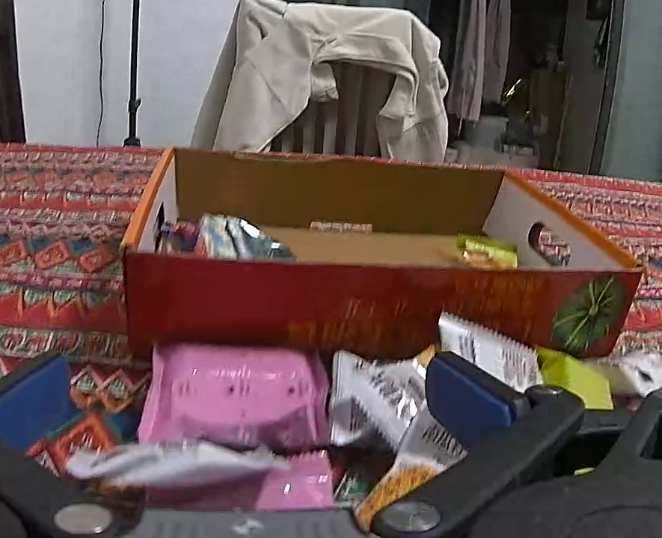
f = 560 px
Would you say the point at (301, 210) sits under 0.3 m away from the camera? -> no
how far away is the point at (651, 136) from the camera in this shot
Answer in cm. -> 250.6
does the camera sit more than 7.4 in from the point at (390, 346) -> yes
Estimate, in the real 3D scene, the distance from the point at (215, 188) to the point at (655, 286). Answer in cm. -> 44.3
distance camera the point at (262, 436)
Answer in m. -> 0.248
